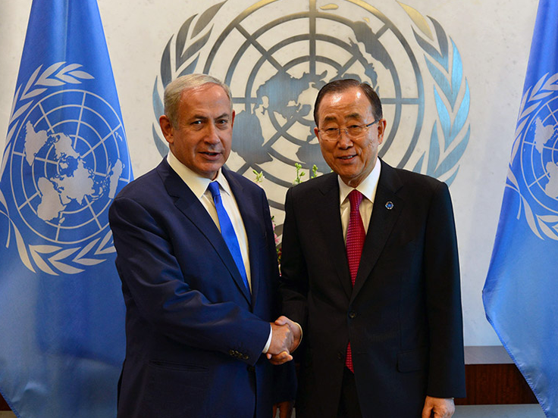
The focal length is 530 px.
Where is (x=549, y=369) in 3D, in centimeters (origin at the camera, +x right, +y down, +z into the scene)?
(116, 69, 226)

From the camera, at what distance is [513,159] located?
7.89ft

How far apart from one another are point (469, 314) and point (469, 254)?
0.32 metres

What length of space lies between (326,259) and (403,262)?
0.25 metres

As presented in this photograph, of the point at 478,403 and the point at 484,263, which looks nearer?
the point at 478,403

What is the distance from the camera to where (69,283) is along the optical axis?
231cm

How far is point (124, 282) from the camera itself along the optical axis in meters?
1.69

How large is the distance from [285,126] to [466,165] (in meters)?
0.95

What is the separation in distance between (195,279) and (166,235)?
0.53 ft

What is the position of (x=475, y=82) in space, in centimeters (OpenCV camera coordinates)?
(101, -65, 271)

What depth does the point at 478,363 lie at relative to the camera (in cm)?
234

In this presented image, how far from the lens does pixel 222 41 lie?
2698mm

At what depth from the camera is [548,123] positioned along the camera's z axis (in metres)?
2.33

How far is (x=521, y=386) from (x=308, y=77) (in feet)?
5.79

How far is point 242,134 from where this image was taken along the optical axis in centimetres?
271

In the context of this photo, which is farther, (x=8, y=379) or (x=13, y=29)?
(x=13, y=29)

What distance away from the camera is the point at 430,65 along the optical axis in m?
2.70

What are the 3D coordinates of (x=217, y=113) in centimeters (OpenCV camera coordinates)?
(-20, -31, 170)

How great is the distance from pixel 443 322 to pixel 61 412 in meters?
1.61

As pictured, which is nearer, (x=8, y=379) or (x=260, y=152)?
(x=8, y=379)

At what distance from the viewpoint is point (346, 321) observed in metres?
1.68
